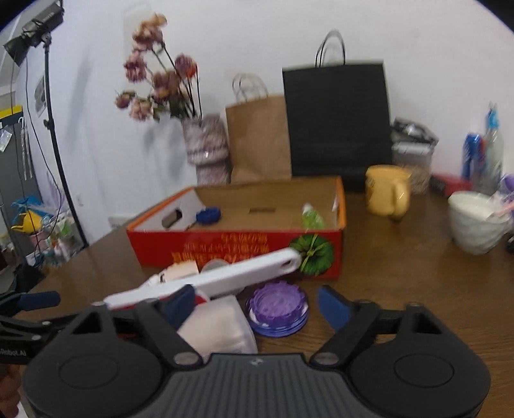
1. Which way must the camera pan, left or right, for the yellow mug to arrive at the middle of the frame?
right
2. Towing the yellow mug and the purple lid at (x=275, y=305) away from the lens together, is the purple lid the trailing one?
yes
3. Which of the yellow mug or the purple lid sits with a smaller gap to the image's upper border?
the yellow mug
4. Would the centre of the photo get closer to the yellow mug if the yellow mug were nudged slightly leftward?
yes
5. Were both items moved onto the same ray from the camera without changing their distances, which would be the occluded one, the purple lid or the yellow mug?
the yellow mug
6. Sweeping upward from the bottom border of the picture, would the purple lid be reached after the yellow mug?
no
